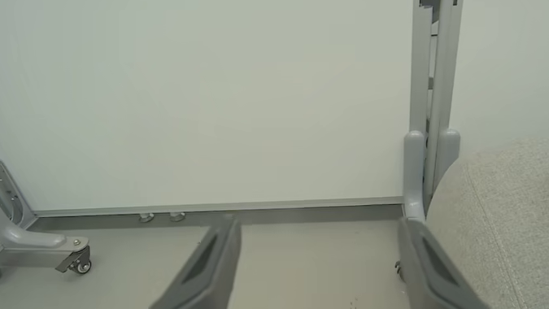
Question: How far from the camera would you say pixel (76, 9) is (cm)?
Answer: ~79.5 centimetres

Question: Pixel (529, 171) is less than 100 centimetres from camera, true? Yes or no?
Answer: yes

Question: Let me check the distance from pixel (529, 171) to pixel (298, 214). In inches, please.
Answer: ~25.1 inches

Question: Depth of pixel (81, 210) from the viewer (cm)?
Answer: ~103.7 centimetres

